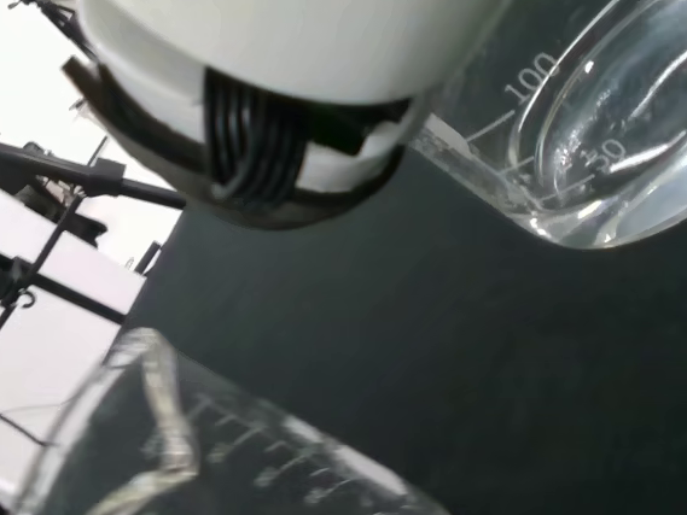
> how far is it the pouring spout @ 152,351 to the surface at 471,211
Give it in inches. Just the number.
6.4
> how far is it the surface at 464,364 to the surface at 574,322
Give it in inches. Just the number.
1.6
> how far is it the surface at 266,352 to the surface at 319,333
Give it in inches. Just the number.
1.8
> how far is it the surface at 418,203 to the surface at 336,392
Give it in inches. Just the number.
3.7
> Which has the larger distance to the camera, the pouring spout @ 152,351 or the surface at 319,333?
surface at 319,333
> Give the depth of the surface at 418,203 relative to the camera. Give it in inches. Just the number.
13.0
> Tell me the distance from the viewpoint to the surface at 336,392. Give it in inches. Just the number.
11.6
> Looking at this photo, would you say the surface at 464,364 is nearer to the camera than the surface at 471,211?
Yes.
